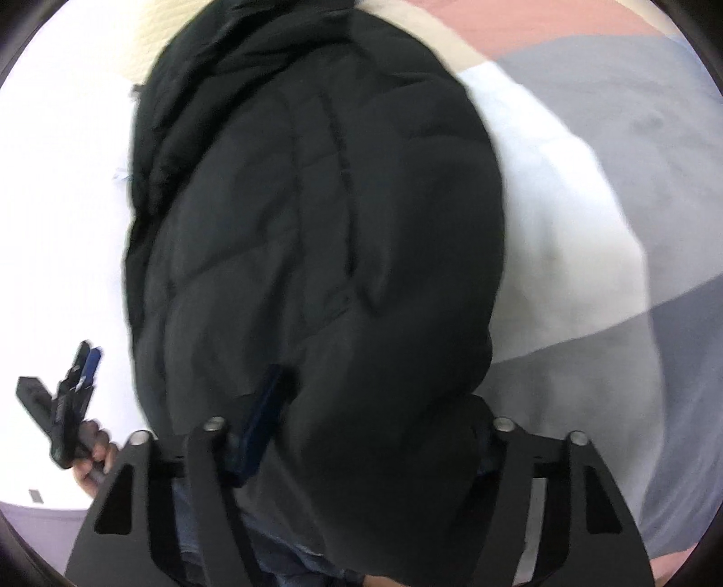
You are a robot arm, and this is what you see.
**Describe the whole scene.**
A black garment with visible seams lies across the middle of the view, on fabric patterned in white, grey and pinkish patches. Two black gripper fingers reach in from the bottom edge. On the left, in front of a pale background, a hand is near another black device with a blue part.

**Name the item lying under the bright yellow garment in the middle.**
The garment is black, not yellow; patterned fabric lies under it.

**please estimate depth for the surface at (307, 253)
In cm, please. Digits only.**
12.3

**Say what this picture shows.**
A wide-angle view from a gripper shows a dark, black-looking garment lying on a patterned fabric surface, with the gripper's black fingers at the bottom.

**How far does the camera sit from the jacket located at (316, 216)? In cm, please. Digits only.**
12.5

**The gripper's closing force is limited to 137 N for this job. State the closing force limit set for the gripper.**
The gripper's closing force limit is 137 N.

